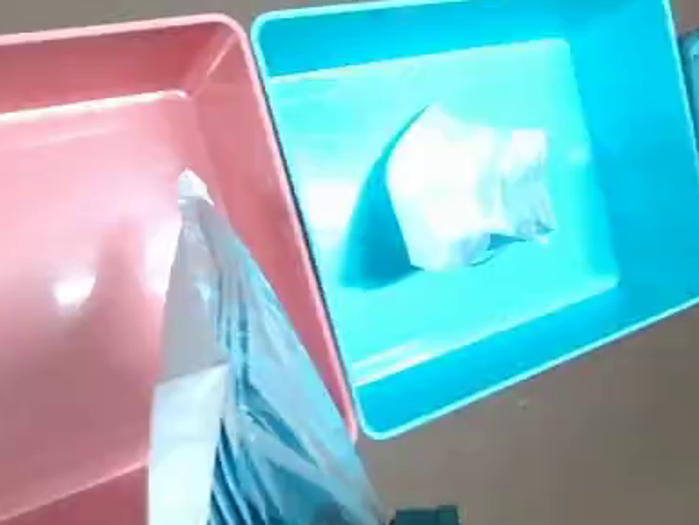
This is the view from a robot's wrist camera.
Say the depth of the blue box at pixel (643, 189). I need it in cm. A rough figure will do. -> The camera is 56 centimetres from the blue box at pixel (643, 189).
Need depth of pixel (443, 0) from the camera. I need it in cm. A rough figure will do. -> It's about 45 centimetres away.
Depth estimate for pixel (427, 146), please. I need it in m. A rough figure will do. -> Pixel (427, 146) sits about 0.52 metres away.
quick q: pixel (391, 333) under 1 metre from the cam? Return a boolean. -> true
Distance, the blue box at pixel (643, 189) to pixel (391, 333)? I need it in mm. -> That's roughly 244 millimetres.
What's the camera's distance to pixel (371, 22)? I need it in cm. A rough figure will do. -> It's 45 centimetres away.
